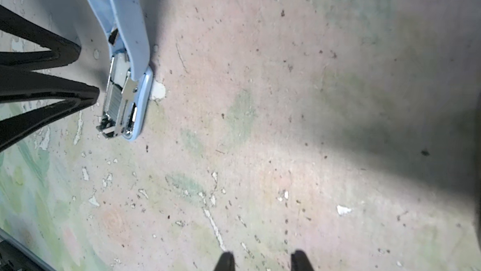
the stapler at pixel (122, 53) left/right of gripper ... left
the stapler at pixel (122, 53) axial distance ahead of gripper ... 99 millimeters
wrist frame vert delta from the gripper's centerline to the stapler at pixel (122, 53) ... up 40 millimeters
